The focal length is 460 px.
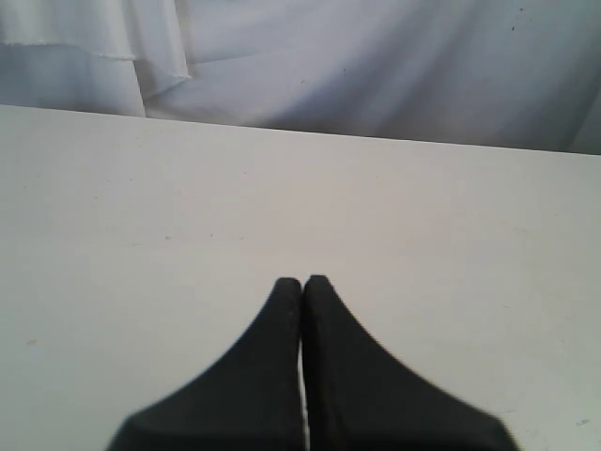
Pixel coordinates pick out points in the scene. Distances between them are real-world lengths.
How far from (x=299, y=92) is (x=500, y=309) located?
21.00 inches

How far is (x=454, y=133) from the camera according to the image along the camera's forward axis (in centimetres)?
85.5

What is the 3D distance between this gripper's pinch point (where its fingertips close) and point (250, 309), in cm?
26.1

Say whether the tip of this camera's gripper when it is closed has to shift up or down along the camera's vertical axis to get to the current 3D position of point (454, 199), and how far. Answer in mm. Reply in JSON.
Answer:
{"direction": "up", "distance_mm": 38}

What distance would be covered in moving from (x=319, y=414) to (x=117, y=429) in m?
0.26

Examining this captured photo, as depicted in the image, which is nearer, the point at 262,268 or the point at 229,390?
the point at 229,390

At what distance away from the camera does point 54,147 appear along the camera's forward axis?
60.0 cm

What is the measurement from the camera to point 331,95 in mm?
809

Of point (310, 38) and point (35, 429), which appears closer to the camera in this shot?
point (35, 429)

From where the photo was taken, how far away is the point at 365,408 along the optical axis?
0.06 m

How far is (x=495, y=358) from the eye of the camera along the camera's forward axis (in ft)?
1.12

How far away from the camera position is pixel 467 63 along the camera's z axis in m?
0.78

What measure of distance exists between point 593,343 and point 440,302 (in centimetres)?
11.5

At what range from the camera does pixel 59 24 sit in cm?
74.6

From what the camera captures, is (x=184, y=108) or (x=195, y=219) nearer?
(x=195, y=219)

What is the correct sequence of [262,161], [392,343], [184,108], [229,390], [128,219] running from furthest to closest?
1. [184,108]
2. [262,161]
3. [128,219]
4. [392,343]
5. [229,390]

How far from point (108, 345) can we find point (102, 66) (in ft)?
1.87

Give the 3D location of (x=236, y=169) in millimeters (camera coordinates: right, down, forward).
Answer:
(-78, -44, 576)

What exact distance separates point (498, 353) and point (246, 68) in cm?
60.7

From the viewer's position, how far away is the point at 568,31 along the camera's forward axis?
2.427 feet

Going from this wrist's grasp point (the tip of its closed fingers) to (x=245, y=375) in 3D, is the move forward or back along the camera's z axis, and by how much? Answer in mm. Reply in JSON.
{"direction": "back", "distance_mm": 49}

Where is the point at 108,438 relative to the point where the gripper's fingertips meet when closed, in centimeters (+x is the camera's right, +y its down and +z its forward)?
(-11.5, 10.7, 15.7)

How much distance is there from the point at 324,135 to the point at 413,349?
40.0 centimetres

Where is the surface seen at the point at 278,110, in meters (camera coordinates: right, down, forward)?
(-0.037, -0.169, 0.827)

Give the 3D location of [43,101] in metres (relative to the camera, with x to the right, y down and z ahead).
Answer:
(-0.447, -0.181, 0.818)

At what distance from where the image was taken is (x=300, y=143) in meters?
0.66

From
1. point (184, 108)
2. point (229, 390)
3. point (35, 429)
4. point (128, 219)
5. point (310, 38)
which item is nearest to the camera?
point (229, 390)
